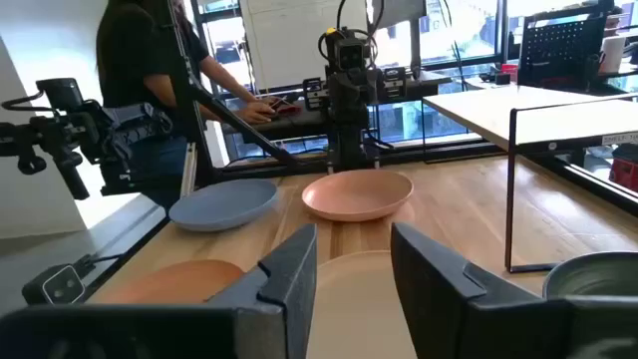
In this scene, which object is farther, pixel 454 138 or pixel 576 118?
pixel 454 138

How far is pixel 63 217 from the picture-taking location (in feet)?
7.91

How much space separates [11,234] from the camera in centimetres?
243.1

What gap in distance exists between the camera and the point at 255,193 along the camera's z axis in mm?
670

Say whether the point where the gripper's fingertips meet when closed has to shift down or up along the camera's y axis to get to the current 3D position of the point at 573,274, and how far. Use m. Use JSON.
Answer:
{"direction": "down", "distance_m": 0.074}

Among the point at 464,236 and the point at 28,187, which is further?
the point at 28,187

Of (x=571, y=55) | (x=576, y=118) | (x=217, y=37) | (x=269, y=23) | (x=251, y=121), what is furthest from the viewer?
(x=217, y=37)

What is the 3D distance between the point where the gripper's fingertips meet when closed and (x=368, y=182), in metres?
0.54

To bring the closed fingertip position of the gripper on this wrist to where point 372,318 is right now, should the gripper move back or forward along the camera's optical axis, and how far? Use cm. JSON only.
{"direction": "forward", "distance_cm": 21.6}

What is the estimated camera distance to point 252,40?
2917 mm

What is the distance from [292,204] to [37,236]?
285.7 cm

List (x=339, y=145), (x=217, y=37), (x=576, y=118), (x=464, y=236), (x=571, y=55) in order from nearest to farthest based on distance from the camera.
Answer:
(x=576, y=118) < (x=464, y=236) < (x=339, y=145) < (x=571, y=55) < (x=217, y=37)

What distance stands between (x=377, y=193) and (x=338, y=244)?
7.02 inches

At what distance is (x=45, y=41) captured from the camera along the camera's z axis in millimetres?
2088

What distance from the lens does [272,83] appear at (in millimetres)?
3076

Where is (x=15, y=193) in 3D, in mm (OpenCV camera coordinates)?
(-2245, 97, 2314)

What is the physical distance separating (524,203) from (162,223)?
635 mm

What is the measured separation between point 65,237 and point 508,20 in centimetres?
434.5

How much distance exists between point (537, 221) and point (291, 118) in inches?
34.11

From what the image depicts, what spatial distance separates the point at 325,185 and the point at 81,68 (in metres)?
2.56

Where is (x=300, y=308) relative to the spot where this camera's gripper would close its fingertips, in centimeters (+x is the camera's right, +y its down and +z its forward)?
(-1.6, 1.0, -3.8)

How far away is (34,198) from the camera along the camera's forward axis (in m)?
2.34

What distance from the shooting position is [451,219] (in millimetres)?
484

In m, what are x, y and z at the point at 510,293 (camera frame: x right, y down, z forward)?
(0.035, 0.022, 0.061)

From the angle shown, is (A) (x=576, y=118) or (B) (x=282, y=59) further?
(B) (x=282, y=59)

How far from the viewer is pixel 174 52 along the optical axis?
68.4cm

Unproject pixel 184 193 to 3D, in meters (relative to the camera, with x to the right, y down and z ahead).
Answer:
(-0.308, 0.029, 0.707)
